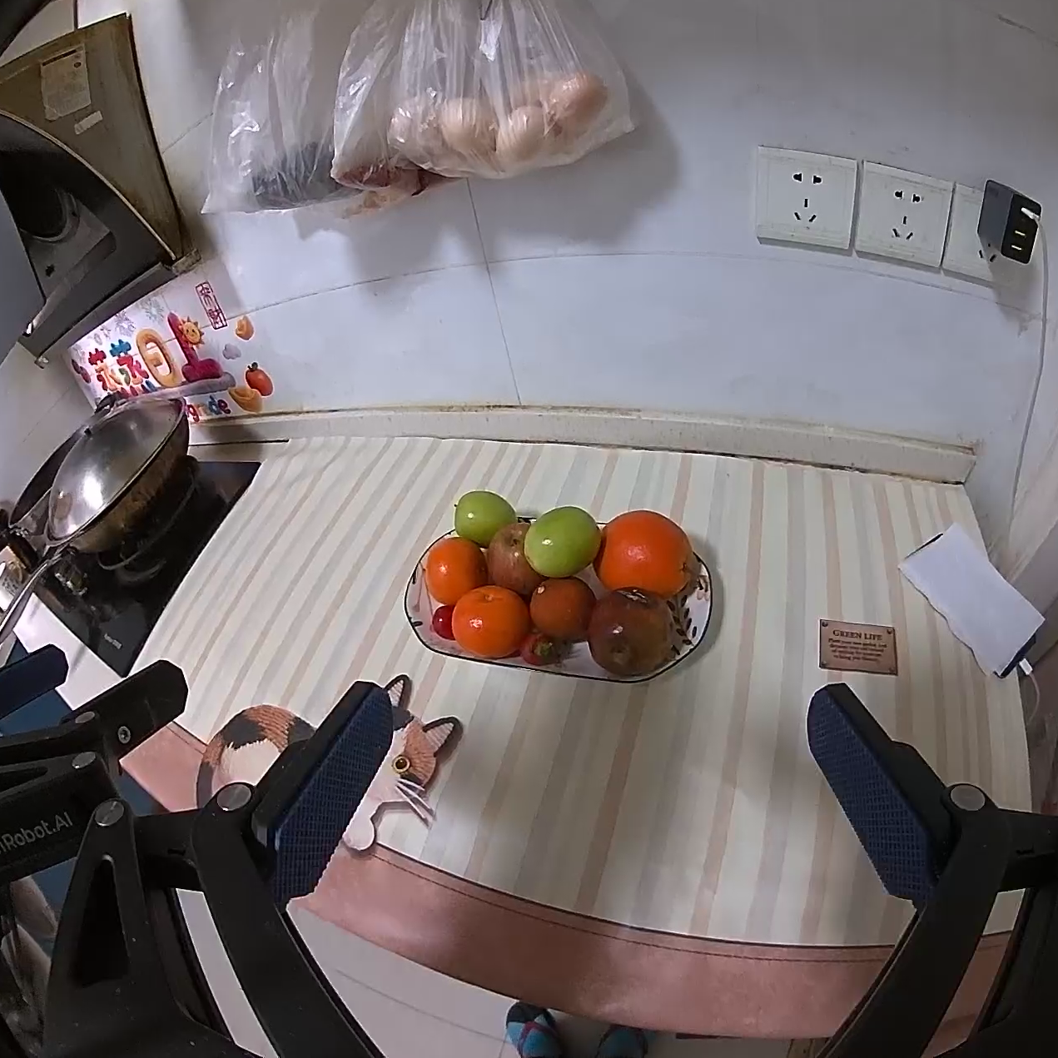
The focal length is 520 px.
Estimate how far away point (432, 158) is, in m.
0.311
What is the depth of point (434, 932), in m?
0.283
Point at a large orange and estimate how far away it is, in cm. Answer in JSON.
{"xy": [645, 552], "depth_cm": 40.0}
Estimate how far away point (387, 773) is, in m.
0.373
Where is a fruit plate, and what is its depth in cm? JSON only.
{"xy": [692, 608], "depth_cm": 43.0}
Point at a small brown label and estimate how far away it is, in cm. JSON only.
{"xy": [849, 646], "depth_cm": 40.6}
